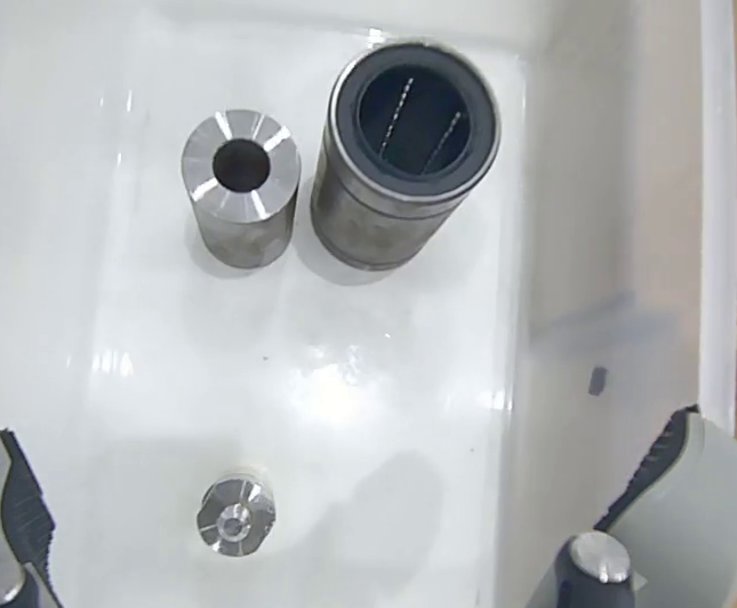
Of the two, the smaller steel bushing at (243, 186) and the small steel stud at (233, 513), the one nearest the camera is the small steel stud.
In camera coordinates, pixel (133, 588) has a depth of 0.189 meters.
The distance between the lens and the white tray at (706, 158) is 0.154 meters.
The direct distance between the small steel stud at (233, 513) and the white tray at (706, 158) works out to 0.164 meters.
Looking through the camera, pixel (217, 421) is about 0.208 meters away.
Of pixel (601, 541) and pixel (174, 338), the camera is farther from pixel (174, 338).
Pixel (616, 190) sits 0.190 meters from the camera.
From the viewpoint of this photo, pixel (344, 120) is 0.169 meters away.
